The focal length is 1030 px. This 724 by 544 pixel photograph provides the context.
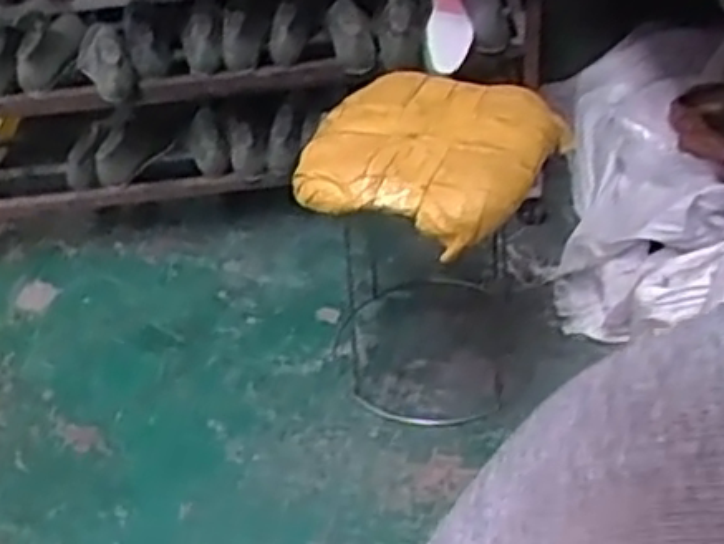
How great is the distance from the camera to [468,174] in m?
1.42

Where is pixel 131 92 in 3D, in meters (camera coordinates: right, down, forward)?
(-0.432, -0.338, 1.915)

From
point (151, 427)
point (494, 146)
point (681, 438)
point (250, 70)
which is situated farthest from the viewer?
point (250, 70)

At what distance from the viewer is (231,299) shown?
193.3 centimetres

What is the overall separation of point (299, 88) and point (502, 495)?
1828 mm

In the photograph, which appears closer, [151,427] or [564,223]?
[151,427]

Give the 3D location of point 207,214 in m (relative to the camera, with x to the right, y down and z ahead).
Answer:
(-0.317, -0.118, 2.105)

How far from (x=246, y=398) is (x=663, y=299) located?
2.296 feet

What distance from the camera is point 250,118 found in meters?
2.04

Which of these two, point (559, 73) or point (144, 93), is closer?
point (144, 93)

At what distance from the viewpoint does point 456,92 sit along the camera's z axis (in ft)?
5.28

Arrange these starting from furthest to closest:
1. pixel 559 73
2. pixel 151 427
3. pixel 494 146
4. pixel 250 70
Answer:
pixel 559 73, pixel 250 70, pixel 151 427, pixel 494 146

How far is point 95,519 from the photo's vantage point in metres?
1.54

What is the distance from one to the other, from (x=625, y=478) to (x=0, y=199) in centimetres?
204.6

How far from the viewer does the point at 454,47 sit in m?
1.93

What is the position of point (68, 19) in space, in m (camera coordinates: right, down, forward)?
(-0.648, -0.558, 2.249)

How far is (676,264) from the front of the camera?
1599mm

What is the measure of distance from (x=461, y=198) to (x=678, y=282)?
1.358 feet

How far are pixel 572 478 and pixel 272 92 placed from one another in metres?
1.82

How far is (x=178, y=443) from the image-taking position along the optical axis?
5.415 ft

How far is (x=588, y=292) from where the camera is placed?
5.955ft

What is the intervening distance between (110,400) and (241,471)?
0.30 metres
